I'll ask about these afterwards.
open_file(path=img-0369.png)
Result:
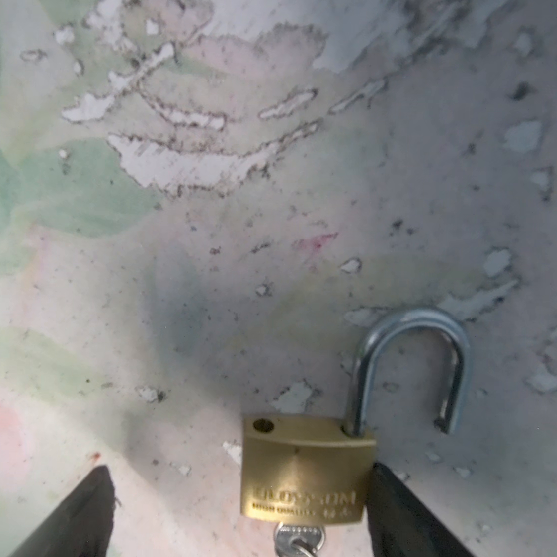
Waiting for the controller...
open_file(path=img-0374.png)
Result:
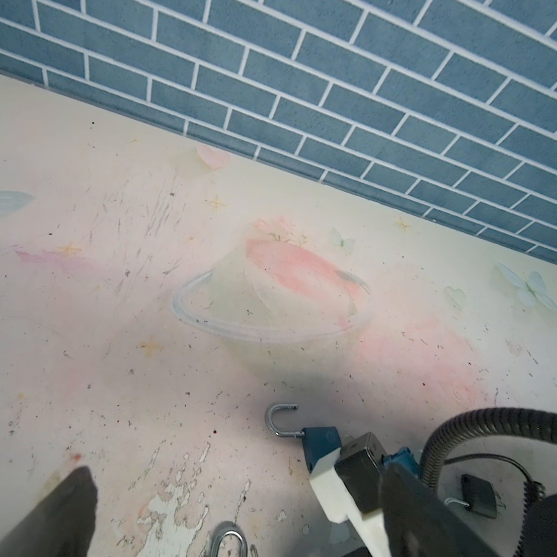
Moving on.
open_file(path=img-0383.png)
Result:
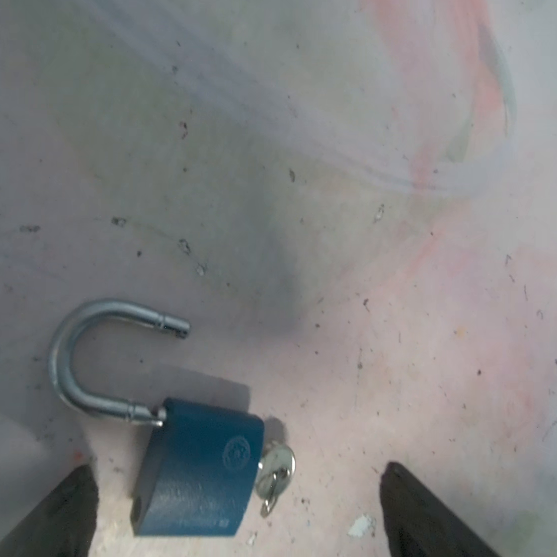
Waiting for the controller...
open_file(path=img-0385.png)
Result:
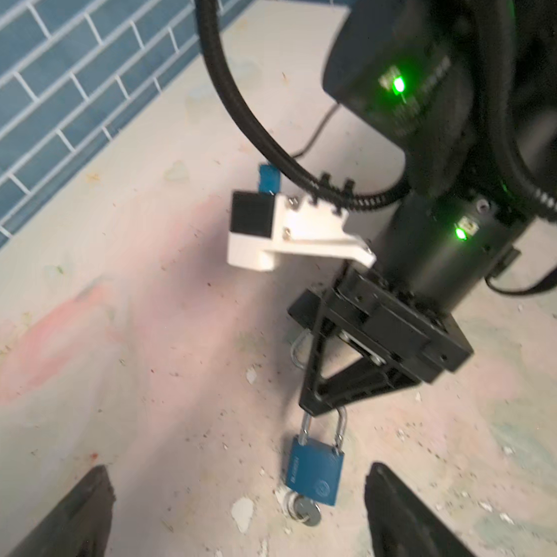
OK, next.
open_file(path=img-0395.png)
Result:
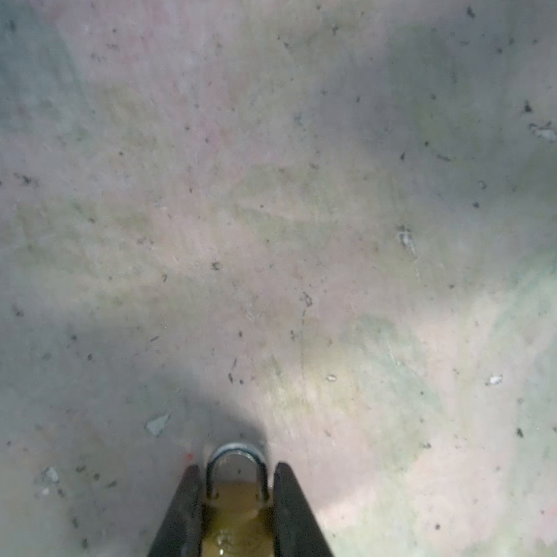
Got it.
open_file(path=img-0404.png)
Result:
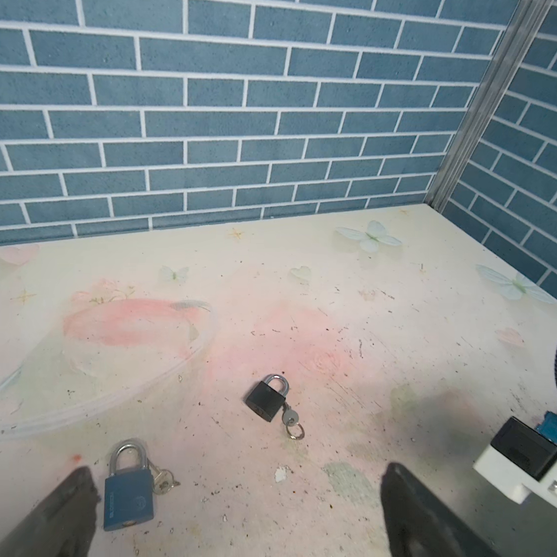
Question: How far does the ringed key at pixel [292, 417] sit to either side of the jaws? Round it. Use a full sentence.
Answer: The left-right offset of the ringed key at pixel [292, 417] with respect to the end effector is 6 centimeters to the right.

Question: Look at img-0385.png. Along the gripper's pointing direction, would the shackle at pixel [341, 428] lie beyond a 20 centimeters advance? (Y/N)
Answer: N

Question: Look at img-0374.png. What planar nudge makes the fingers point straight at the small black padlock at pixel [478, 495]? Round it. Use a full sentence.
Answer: Aligning the claw with the small black padlock at pixel [478, 495] in the end effector's frame takes 25 centimeters to the right and 24 centimeters down.

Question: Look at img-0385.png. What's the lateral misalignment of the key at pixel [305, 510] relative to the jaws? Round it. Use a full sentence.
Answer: Measured sideways from the fingers, the position of the key at pixel [305, 510] is 6 centimeters to the right.

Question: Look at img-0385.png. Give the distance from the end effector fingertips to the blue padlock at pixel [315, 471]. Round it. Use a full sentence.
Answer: The gap between the jaw tips and the blue padlock at pixel [315, 471] is about 17 centimeters.

